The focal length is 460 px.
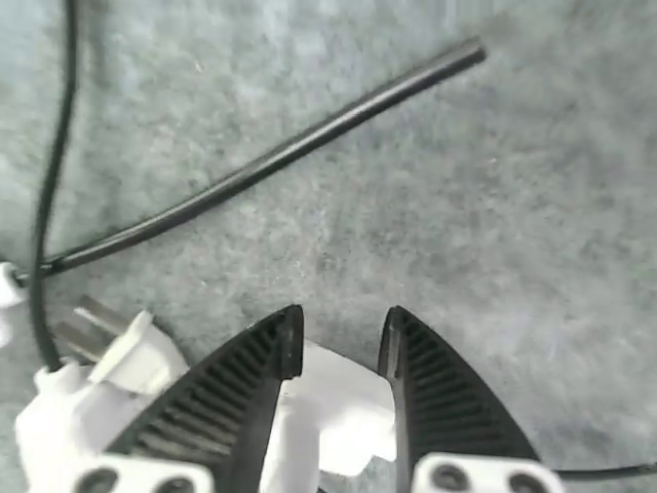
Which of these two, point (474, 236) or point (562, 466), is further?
point (562, 466)

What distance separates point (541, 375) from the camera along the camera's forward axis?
14.3 cm

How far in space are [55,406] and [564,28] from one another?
15.5cm

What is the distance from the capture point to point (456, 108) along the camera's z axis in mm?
112

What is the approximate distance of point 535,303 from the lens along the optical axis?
0.133 metres

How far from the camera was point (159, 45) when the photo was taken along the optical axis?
0.354 feet

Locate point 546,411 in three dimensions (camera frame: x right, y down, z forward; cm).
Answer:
(6.7, 5.3, 14.9)

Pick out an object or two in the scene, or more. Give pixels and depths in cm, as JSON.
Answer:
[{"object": "two-prong plug", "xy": [127, 351], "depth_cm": 13.1}]

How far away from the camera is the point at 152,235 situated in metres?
0.125

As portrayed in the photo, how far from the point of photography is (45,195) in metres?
0.118

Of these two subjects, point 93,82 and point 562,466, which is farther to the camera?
point 562,466

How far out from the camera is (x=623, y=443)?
0.154 metres

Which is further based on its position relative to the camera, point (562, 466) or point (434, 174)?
point (562, 466)

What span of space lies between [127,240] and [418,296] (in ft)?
0.266

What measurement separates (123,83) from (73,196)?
3.4cm

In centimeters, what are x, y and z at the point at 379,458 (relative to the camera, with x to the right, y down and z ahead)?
(1.4, 7.3, 16.0)

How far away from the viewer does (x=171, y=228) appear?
0.411 ft

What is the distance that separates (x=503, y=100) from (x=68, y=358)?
137mm
